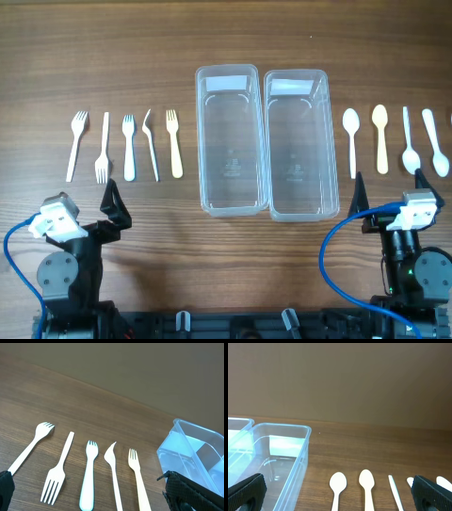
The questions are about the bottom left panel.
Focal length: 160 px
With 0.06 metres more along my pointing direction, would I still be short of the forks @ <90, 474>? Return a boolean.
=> True
